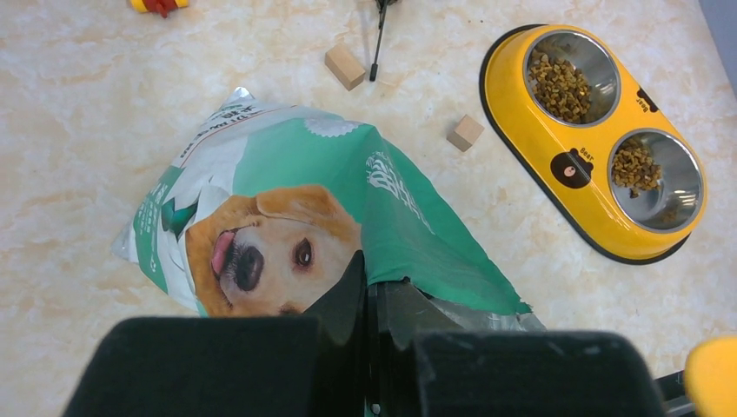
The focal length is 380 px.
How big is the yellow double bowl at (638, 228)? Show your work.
Actual span ~ 37.1 cm
Opposite edges: (506, 33), (679, 245)
Span in pixels = sqrt((679 - 506)**2 + (245 - 33)**2) = 274 px
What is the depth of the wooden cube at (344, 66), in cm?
46.4
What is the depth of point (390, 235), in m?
0.128
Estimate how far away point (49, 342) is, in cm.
39.1
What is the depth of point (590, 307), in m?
0.486
